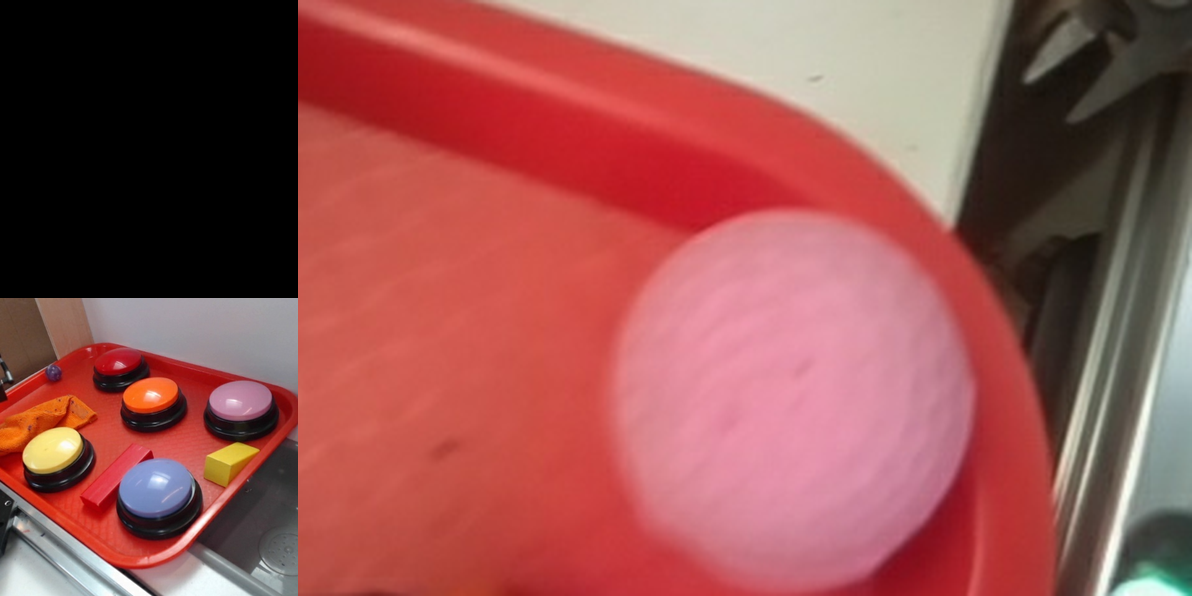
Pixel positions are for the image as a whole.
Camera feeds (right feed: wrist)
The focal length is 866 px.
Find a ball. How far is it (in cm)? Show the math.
Pixel: (796, 401)
Endpoints: (680, 545), (899, 246)
Span in pixels = √((899 - 680)² + (545 - 246)²) = 371 px
True span ≈ 4.0 cm
Distance = focal length · true span / span in pixels = 866 · 4.0 / 371 = 9.3 cm
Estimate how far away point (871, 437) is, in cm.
8.8
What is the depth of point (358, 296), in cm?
11.3
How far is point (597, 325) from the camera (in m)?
0.117
